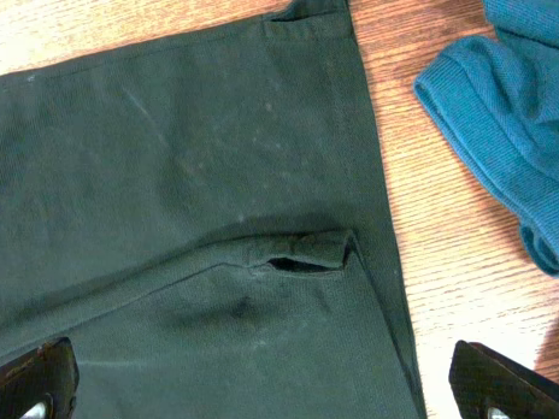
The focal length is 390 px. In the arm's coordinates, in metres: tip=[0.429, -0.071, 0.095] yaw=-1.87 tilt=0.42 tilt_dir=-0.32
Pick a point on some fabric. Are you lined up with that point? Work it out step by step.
Fabric: pixel (542, 100)
Where the gripper would land: (271, 281)
Offset right in the picture ≈ 0.124 m
Offset up in the picture ≈ 0.086 m
Picture right, in the arm's axes = (cos(yaw), sin(yaw)) = (cos(-1.87), sin(-1.87)) = (-0.295, -0.956)
Picture up, in the arm's axes = (-sin(yaw), cos(yaw)) = (0.956, -0.295)
Move = offset right × picture right + offset up × picture up = 0.124 × (-0.295, -0.956) + 0.086 × (0.956, -0.295) = (0.046, -0.144) m
New position = tip + move = (0.429, -0.071) + (0.046, -0.144) = (0.475, -0.215) m
Length of the move = √(0.046² + (-0.144)²) = 0.151 m
Lined up (within 0.02 m)? 0.151 ≥ 0.02, so no
